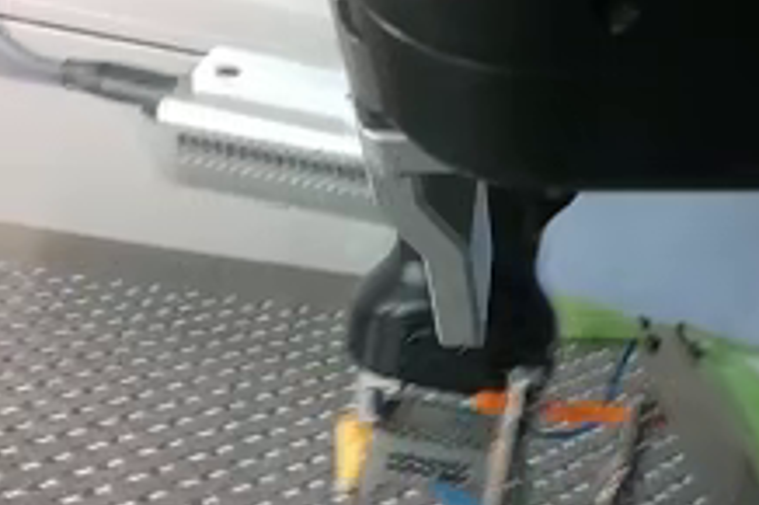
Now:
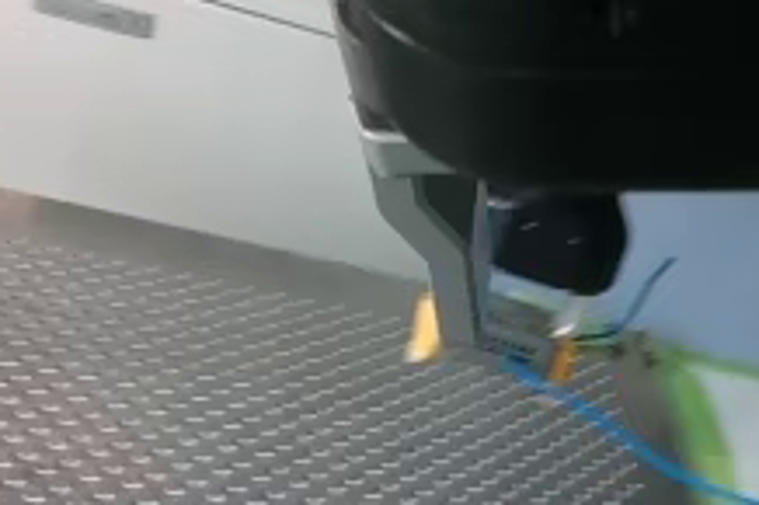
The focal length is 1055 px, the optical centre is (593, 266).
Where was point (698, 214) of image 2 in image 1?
[737, 215]
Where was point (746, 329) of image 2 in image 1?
out of view
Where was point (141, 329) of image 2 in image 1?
[59, 341]
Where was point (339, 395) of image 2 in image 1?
[307, 399]
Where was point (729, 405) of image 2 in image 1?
out of view
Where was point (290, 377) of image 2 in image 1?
[246, 383]
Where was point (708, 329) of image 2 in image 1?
out of view
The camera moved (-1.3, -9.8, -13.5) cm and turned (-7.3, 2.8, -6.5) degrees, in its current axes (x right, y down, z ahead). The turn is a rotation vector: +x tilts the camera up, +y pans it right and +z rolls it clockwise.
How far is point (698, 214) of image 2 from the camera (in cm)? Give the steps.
Match in image 1: (737, 215)
Lens distortion: small
Corrected for the turn = (737, 215) rotated by (7.3, -2.8, 6.5) degrees = (699, 94)
Parallax in y = 94 − 214 = -120 px
Pixels from centre = 94 − 266 = -172 px
Depth = (focal length × move down − pixels from centre × move ahead) ÷ parallax = (1055 × (-9.8) − (-172) × (-13.5)) ÷ (-120) = (-10339 − 2322) ÷ (-120) = -12661 ÷ (-120) = 105.5 cm
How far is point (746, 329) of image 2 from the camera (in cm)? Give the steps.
Match in image 1: out of view, so can't triangulate
Depth ≈ 94.3 cm
